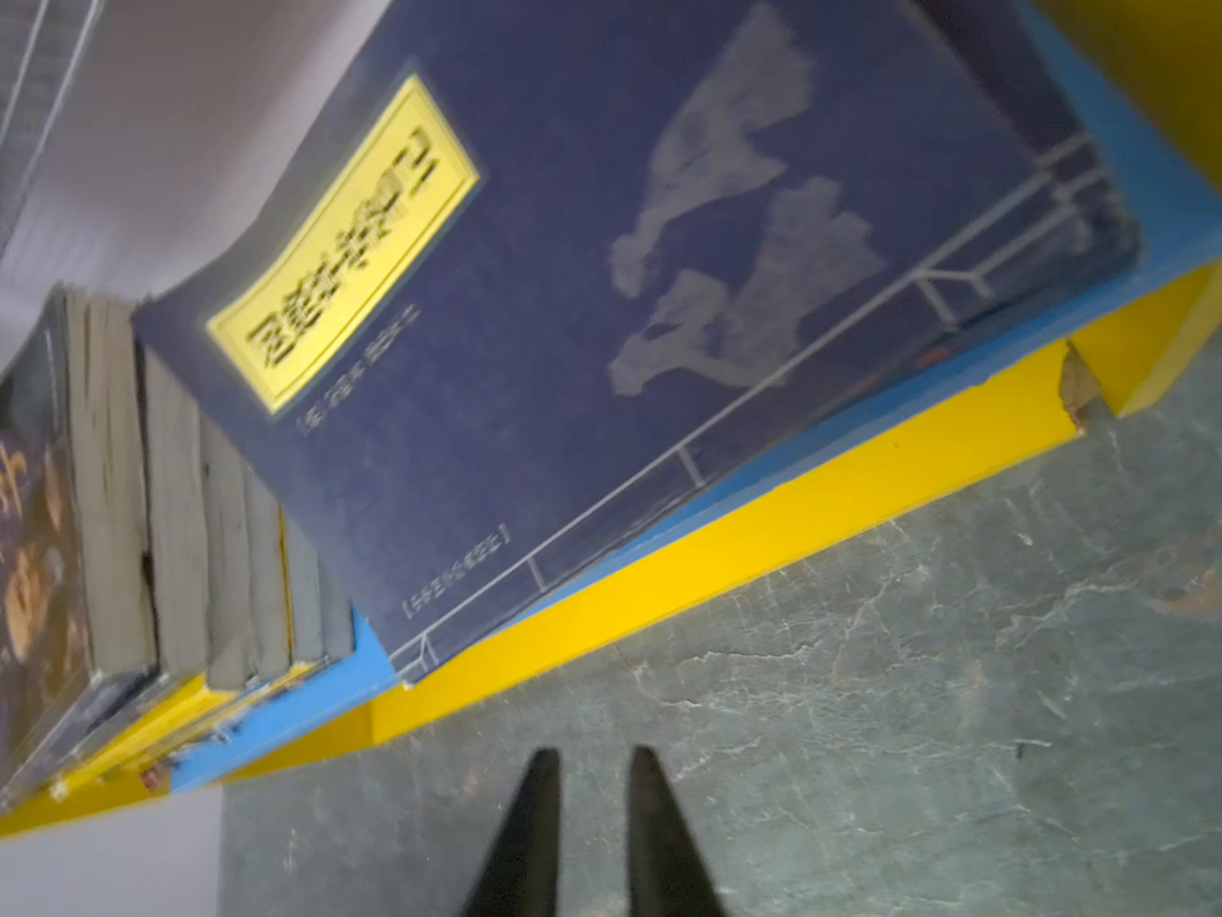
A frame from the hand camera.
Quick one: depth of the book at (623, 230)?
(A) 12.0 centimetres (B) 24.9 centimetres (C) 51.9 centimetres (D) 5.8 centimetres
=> A
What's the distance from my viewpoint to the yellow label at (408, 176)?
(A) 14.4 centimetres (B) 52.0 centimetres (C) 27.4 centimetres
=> A
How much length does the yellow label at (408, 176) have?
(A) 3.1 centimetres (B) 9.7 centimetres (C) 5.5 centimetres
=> B
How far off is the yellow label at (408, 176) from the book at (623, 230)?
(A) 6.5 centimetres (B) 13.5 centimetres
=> A
